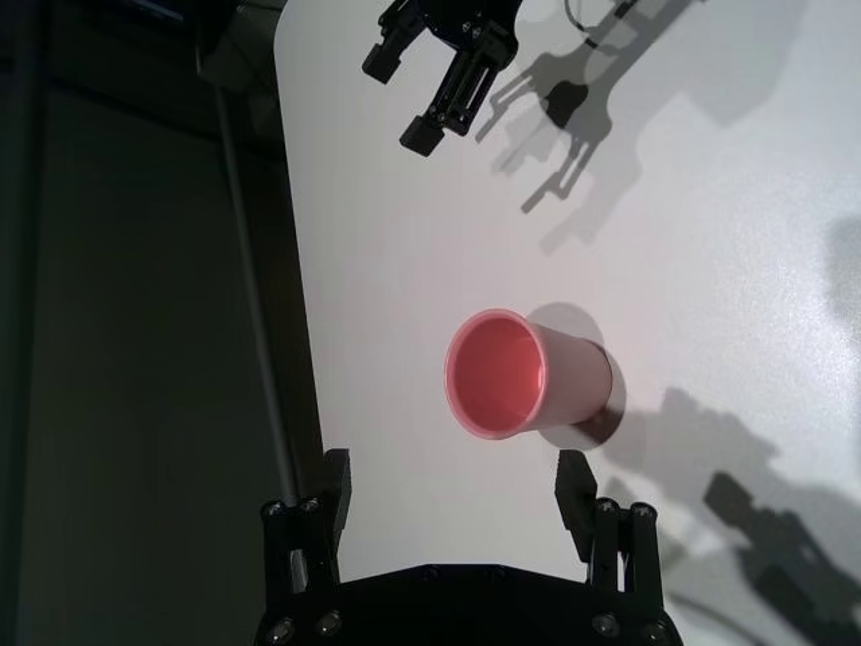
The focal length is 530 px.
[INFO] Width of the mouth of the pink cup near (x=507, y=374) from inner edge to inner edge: 6.2cm
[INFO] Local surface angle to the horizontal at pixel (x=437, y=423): 0 deg
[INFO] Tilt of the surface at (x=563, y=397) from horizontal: 83 deg
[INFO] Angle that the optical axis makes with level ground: 44 deg
